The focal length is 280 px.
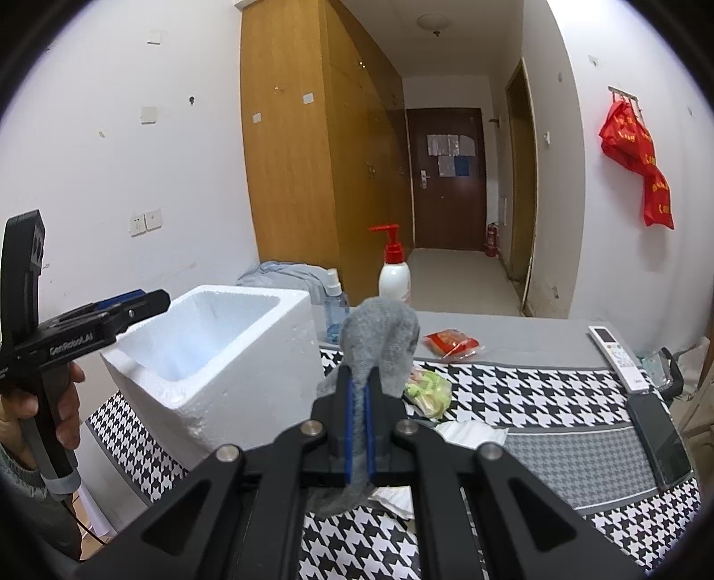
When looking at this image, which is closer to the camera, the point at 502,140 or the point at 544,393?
the point at 544,393

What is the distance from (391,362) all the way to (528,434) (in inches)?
9.91

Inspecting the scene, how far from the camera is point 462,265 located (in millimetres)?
3112

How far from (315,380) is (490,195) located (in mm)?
3811

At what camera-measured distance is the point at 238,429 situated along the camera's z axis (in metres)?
0.174

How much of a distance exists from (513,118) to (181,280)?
9.717ft

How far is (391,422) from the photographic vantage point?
81mm

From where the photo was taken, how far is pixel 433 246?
3.821m

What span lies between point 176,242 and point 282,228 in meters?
0.664

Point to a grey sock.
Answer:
[384, 339]

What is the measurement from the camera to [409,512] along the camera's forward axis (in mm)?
174

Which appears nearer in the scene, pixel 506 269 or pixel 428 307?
pixel 428 307

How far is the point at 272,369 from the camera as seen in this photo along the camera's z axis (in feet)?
0.704

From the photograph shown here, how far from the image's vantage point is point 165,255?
1.055 metres

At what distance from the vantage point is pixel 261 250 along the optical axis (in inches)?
67.29

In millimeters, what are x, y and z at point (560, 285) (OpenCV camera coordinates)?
(1139, -99, 1224)

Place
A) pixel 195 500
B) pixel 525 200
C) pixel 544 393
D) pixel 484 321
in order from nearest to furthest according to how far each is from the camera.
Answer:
pixel 195 500, pixel 544 393, pixel 484 321, pixel 525 200

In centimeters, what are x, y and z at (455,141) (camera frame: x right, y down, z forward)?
(132.8, -219.2, 306.4)
